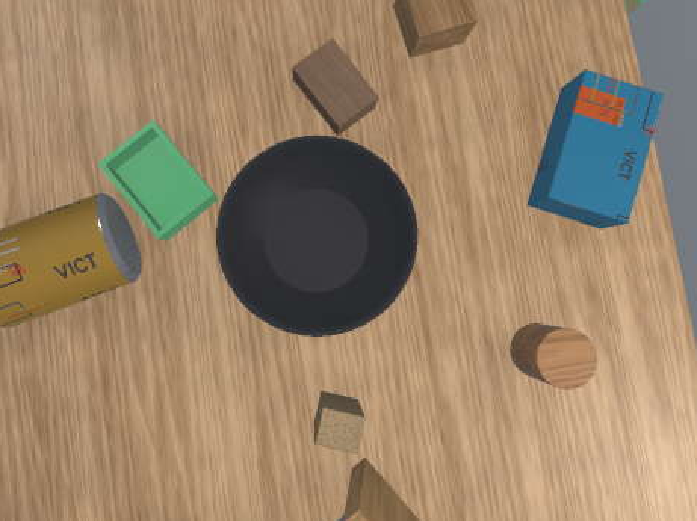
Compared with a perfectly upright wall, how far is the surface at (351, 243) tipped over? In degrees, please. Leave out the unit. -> 90
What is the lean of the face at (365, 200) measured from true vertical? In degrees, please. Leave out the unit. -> 42
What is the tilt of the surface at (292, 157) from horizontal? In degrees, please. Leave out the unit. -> 64
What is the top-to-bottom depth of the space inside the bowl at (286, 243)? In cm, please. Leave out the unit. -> 6
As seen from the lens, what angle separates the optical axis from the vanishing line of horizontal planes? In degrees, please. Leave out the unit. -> 86
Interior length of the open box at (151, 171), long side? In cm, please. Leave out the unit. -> 7
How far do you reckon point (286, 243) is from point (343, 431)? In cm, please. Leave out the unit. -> 16
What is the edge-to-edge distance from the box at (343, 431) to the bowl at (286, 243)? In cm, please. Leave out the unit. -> 5
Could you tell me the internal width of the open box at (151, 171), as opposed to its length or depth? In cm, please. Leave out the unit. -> 5
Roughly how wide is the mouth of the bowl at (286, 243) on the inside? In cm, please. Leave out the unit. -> 15
